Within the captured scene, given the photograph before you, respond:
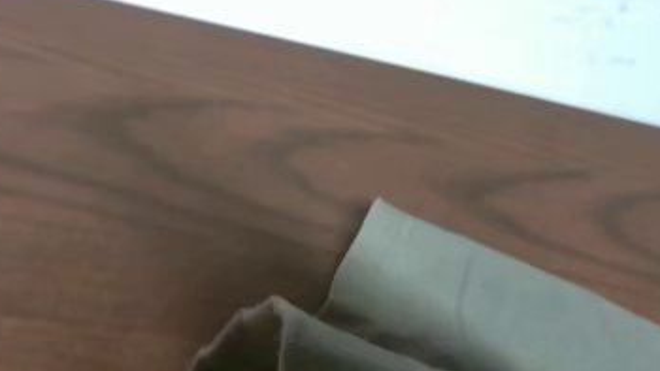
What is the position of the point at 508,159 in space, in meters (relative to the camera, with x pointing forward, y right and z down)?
(0.378, 0.112, -0.016)

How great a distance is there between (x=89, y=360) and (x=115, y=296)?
29 mm

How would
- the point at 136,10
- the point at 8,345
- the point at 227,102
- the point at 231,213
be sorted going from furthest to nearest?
the point at 136,10
the point at 227,102
the point at 231,213
the point at 8,345

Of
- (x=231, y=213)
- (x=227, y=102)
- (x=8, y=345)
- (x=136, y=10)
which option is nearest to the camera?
(x=8, y=345)

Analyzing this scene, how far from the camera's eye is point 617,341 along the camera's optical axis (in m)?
0.304

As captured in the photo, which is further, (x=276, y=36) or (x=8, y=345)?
(x=276, y=36)

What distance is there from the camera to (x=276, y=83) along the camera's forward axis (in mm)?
366

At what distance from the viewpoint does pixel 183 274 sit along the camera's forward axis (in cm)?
27.1

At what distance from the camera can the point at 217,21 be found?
38.2 centimetres

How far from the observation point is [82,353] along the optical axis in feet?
0.782

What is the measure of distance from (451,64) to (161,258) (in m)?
0.226

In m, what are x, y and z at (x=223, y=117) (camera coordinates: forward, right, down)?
(0.337, -0.057, -0.037)

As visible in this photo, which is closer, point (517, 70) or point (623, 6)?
point (623, 6)

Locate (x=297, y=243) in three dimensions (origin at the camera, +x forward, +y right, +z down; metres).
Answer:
(0.296, -0.015, 0.028)

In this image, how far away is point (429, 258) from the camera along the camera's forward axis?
0.301m

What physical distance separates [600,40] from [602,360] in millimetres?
201

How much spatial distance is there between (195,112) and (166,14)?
0.273ft

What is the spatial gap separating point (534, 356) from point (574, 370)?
22mm

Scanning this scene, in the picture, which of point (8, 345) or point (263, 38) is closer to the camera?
point (8, 345)

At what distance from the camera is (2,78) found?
31.6 centimetres

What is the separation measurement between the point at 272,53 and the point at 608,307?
0.244m

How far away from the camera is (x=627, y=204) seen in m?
0.379

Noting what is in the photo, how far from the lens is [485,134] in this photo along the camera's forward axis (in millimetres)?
387
